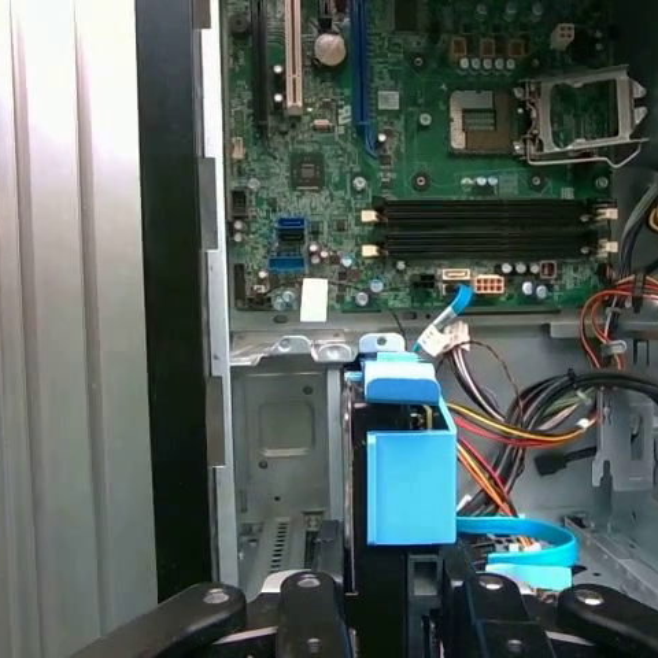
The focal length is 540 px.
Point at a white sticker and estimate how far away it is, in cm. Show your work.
Position in the image: (314, 295)
Edges: (314, 278), (314, 321)
Size in the image = 321 - 278 = 43 px
True size ≈ 2.3 cm
Depth = focal length * true size / size in the image = 540 * 2.3 / 43 = 28.9 cm
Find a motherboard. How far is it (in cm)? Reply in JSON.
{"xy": [420, 143], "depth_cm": 34.4}
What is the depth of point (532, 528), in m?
0.245
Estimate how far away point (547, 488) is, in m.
0.374
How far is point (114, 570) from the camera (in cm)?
36.1
